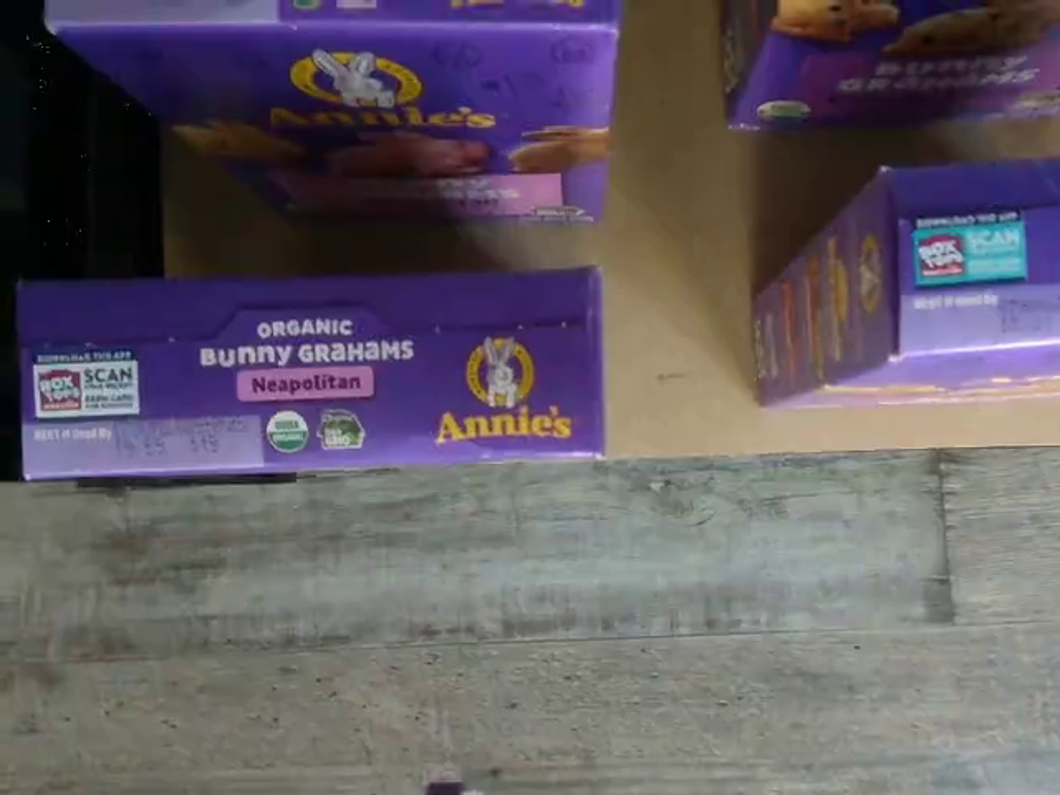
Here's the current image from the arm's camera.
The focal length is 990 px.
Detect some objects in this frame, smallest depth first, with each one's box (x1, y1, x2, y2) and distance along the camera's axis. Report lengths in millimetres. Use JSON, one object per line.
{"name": "purple cracker box", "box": [754, 159, 1060, 407], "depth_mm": 226}
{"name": "purple cracker box", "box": [18, 268, 605, 480], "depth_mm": 233}
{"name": "purple cracker box", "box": [48, 0, 621, 222], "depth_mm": 285}
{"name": "purple cracker box", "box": [724, 0, 1060, 128], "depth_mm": 357}
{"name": "brown cardboard sheet", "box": [167, 0, 1060, 457], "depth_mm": 430}

